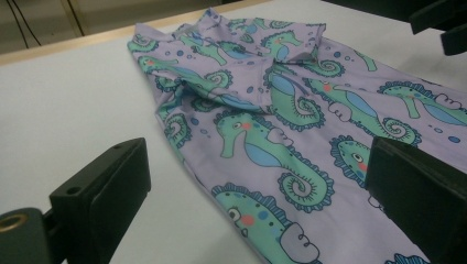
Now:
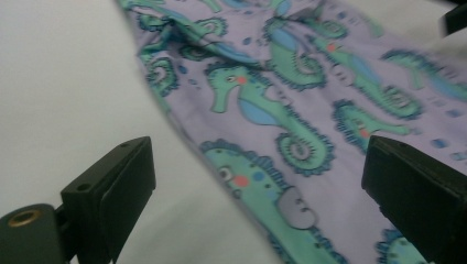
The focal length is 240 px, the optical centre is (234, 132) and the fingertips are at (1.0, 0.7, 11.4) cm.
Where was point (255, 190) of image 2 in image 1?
[260, 228]
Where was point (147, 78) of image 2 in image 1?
[164, 132]
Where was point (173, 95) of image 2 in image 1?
[187, 145]
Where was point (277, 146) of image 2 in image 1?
[279, 186]
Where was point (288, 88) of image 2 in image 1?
[289, 129]
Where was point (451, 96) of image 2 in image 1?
[451, 121]
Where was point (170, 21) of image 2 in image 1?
[182, 82]
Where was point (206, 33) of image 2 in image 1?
[213, 88]
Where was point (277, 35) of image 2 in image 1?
[276, 82]
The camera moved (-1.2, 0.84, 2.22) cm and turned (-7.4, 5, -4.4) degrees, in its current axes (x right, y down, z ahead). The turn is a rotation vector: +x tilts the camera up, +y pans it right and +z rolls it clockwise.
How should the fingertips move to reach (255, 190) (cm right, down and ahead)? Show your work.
Match in image 1: (260, 228)
Lens distortion: small
Corrected for the turn = (260, 228) rotated by (7.4, -5, 4.4) degrees = (232, 194)
Disparity in x = 232 - 255 = -23 px
Pixels from centre = 232 - 234 = -2 px
Depth = (focal length * move right - pixels from centre * move ahead) / disparity = (240 * (-1.2) - (-2) * 2.22) / (-23) = (-288 - (-4.44)) / (-23) = -283.56 / (-23) = 12.3 cm
Right of the camera = (x - centre x) * depth / focal length = (255 - 234) * 12.3 / 240 = 1.1 cm
Down from the camera = (y - centre y) * depth / focal length = (190 - 132) * 12.3 / 240 = 3.0 cm
Offset = (right, down, depth) - fingertips = (1.1, 3.0, 12.3) - (1.0, 0.7, 11.4) = (0.1, 2.3, 0.9) cm
Between the fingers? no
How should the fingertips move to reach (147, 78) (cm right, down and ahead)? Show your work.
Match in image 1: (164, 132)
Lens distortion: small
Corrected for the turn = (164, 132) rotated by (7.4, -5, 4.4) degrees = (141, 94)
Disparity in y = 94 - 78 = 16 px
Pixels from centre = 94 - 132 = -38 px
Depth = (focal length * move down - pixels from centre * move ahead) / disparity = (240 * 0.84 - (-38) * 2.22) / 16 = (201.6 - (-84.36)) / 16 = 285.96 / 16 = 17.9 cm
Right of the camera = (x - centre x) * depth / focal length = (147 - 234) * 17.9 / 240 = -6.5 cm
Down from the camera = (y - centre y) * depth / focal length = (78 - 132) * 17.9 / 240 = -4.0 cm
Offset = (right, down, depth) - fingertips = (-6.5, -4.0, 17.9) - (1.0, 0.7, 11.4) = (-7.5, -4.7, 6.5) cm
Between the fingers? no
